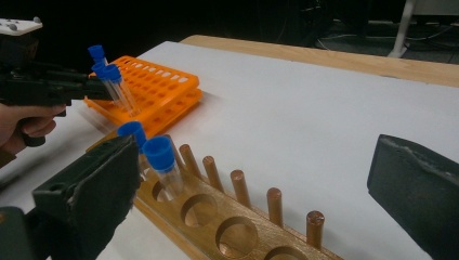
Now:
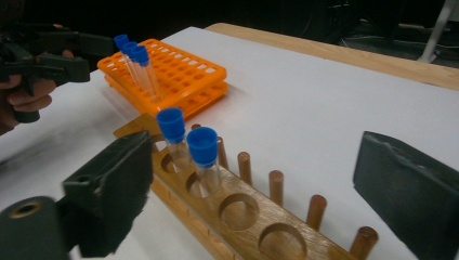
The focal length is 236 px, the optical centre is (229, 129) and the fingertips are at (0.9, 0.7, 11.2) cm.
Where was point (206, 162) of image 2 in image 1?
[163, 168]
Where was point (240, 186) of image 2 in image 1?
[201, 187]
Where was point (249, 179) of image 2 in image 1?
[217, 181]
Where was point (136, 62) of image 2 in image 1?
[109, 80]
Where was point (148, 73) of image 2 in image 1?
[122, 89]
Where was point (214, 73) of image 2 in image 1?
[187, 81]
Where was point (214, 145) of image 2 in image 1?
[169, 151]
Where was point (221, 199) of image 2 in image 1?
[184, 201]
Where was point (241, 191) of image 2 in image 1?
[202, 191]
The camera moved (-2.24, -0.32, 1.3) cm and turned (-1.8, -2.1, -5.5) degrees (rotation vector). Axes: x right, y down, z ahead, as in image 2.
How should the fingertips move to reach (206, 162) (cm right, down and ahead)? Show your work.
Match in image 1: (163, 168)
Lens distortion: small
Corrected for the turn = (163, 168) rotated by (1.8, 2.1, 5.5) degrees = (169, 154)
Parallax in x = 169 - 206 = -37 px
Pixels from centre = 169 - 229 = -60 px
Depth = (focal length * move right - pixels from centre * move ahead) / parallax = (236 * (-2.24) - (-60) * 1.3) / (-37) = (-528.64 - (-78)) / (-37) = -450.64 / (-37) = 12.2 cm
Right of the camera = (x - centre x) * depth / focal length = (206 - 229) * 12.2 / 236 = -1.2 cm
Down from the camera = (y - centre y) * depth / focal length = (162 - 129) * 12.2 / 236 = 1.7 cm
From the fingertips = (right, down, depth) - fingertips = (-1.2, 1.7, 12.2) - (0.9, 0.7, 11.2) = (-2.1, 1.0, 1.0) cm
If I closed now, would that point be between the fingertips? maybe
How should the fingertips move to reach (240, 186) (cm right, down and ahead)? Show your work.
Match in image 1: (201, 187)
Lens distortion: small
Corrected for the turn = (201, 187) rotated by (1.8, 2.1, 5.5) degrees = (205, 176)
Parallax in x = 205 - 240 = -35 px
Pixels from centre = 205 - 229 = -24 px
Depth = (focal length * move right - pixels from centre * move ahead) / parallax = (236 * (-2.24) - (-24) * 1.3) / (-35) = (-528.64 - (-31.2)) / (-35) = -497.44 / (-35) = 14.2 cm
Right of the camera = (x - centre x) * depth / focal length = (240 - 229) * 14.2 / 236 = 0.7 cm
Down from the camera = (y - centre y) * depth / focal length = (186 - 129) * 14.2 / 236 = 3.4 cm
From the fingertips = (right, down, depth) - fingertips = (0.7, 3.4, 14.2) - (0.9, 0.7, 11.2) = (-0.2, 2.7, 3.0) cm
If I closed now, would that point be between the fingertips? no
